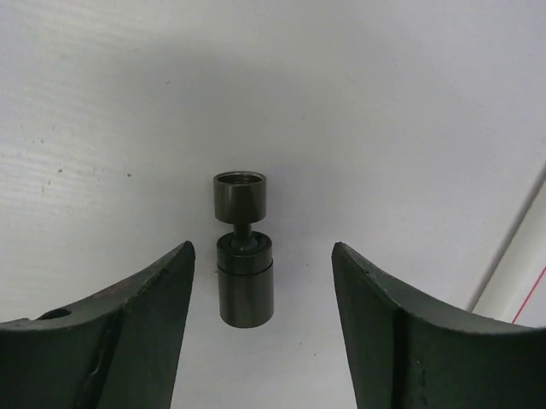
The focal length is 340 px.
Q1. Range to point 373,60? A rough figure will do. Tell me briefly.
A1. 6 inches, roughly.

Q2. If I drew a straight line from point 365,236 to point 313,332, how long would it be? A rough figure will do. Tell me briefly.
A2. Just about 3 inches.

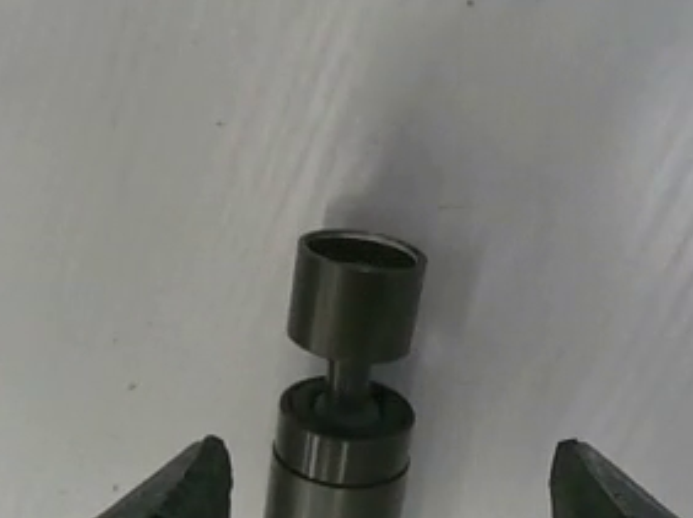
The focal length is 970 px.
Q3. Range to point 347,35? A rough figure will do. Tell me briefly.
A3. 7 inches, roughly.

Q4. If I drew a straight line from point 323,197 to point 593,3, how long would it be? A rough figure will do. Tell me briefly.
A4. Just about 2 inches.

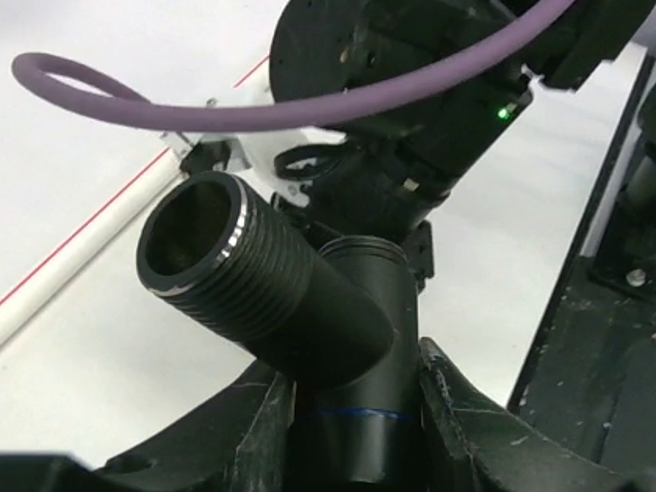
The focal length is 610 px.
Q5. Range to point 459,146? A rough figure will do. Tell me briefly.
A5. 11 inches, roughly.

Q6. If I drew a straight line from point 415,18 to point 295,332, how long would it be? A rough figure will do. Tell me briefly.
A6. Just about 7 inches.

